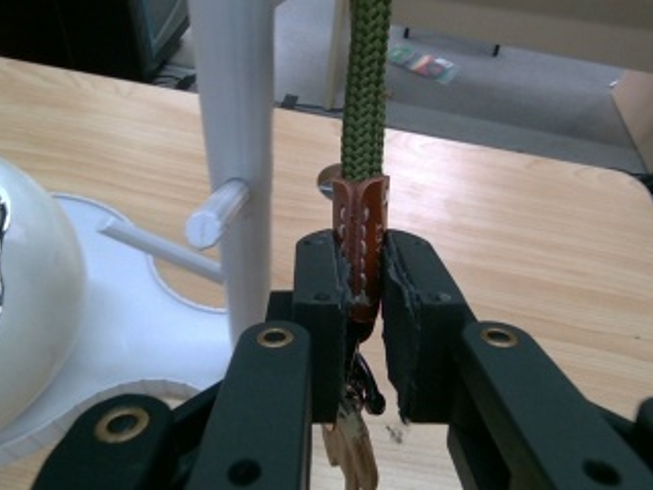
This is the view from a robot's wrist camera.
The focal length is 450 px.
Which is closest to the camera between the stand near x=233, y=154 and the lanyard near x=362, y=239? the lanyard
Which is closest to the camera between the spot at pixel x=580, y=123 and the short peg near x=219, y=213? the short peg near x=219, y=213
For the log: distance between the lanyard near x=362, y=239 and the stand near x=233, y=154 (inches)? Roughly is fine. 2 inches
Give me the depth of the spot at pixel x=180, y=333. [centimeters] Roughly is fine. 23 centimeters
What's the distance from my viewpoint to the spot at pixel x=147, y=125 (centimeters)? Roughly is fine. 37 centimeters
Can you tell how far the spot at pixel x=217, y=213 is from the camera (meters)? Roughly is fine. 0.09 meters
